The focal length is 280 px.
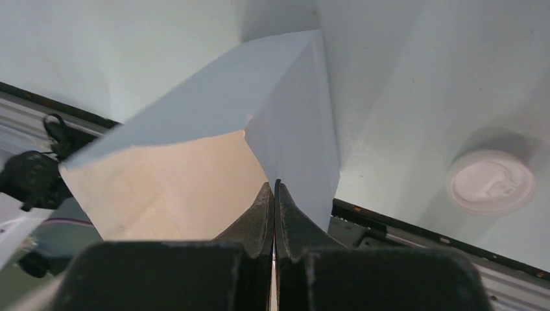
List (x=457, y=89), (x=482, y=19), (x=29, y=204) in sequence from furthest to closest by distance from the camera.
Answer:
(x=29, y=204), (x=457, y=89), (x=482, y=19)

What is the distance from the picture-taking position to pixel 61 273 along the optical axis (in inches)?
30.38

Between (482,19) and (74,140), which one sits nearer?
(482,19)

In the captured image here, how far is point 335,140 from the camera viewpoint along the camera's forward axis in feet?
1.332

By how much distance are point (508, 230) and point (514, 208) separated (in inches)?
3.18

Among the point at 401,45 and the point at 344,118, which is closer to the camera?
the point at 401,45

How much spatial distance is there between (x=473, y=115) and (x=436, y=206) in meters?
0.149

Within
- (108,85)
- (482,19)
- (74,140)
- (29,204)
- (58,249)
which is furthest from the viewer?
(58,249)

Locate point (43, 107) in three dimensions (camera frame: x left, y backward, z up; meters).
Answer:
(0.435, -0.513, 0.089)

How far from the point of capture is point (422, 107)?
35.5 centimetres

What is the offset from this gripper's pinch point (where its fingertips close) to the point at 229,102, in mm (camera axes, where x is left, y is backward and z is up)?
(26, -13, 48)

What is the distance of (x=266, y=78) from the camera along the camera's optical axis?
0.630 feet

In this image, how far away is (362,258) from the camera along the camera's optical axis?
3.2 centimetres

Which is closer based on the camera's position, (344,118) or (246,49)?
(246,49)

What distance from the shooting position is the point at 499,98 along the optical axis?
330mm

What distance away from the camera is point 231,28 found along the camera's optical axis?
1.186 feet

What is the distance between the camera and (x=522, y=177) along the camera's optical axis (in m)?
0.338

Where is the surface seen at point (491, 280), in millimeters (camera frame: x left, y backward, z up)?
(-358, -462, -209)

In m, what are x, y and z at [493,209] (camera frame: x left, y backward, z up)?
(-0.290, -0.371, -0.073)

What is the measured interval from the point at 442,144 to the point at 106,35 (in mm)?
503

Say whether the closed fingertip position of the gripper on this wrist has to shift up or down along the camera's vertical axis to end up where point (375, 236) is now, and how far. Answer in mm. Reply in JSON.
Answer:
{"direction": "down", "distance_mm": 120}

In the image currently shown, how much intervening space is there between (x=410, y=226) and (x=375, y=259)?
47.9 centimetres

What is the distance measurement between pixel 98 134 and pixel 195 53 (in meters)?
0.259

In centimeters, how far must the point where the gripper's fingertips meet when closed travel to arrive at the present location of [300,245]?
8.0

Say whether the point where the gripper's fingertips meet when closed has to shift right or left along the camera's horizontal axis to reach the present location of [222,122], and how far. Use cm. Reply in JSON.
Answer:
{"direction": "left", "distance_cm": 2.6}

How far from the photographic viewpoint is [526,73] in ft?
1.022

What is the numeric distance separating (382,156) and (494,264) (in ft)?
0.890
